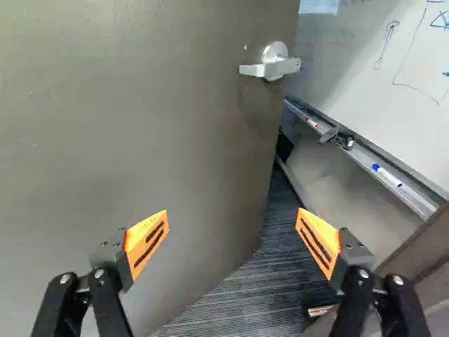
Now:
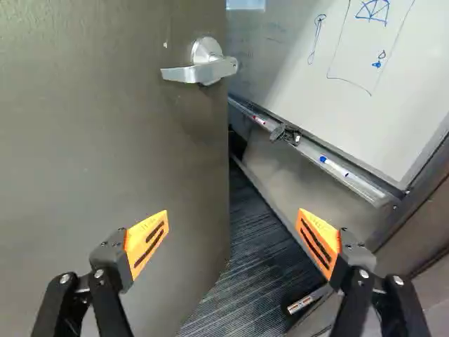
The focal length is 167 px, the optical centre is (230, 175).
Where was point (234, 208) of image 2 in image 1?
[270, 206]
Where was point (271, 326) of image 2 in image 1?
[287, 323]
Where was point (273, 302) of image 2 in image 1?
[294, 302]
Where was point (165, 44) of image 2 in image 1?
[245, 46]
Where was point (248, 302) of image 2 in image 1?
[269, 294]
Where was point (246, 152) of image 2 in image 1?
[291, 156]
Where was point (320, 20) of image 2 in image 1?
[392, 26]
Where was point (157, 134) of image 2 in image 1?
[226, 117]
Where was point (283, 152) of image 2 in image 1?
[331, 157]
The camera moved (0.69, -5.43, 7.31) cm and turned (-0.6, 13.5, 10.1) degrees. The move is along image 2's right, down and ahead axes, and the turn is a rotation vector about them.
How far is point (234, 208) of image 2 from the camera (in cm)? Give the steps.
Match in image 1: (270, 206)
Lens distortion: small
Corrected for the turn = (270, 206) rotated by (0.6, -13.5, -10.1) degrees = (235, 199)
Shift in y = 199 - 208 = -9 px, too small to triangulate
Depth ≈ 130.6 cm
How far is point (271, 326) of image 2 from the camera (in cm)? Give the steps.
Match in image 1: (287, 323)
Lens distortion: small
Corrected for the turn = (287, 323) rotated by (0.6, -13.5, -10.1) degrees = (268, 302)
Shift in y = 302 - 326 = -24 px
Pixels from centre = 302 - 175 = 127 px
Depth = (focal length × move down - pixels from centre × move ahead) / shift = (167 × (-5.43) - 127 × 7.31) / (-24) = (-906.81 - 928.37) / (-24) = -1835.18 / (-24) = 76.5 cm
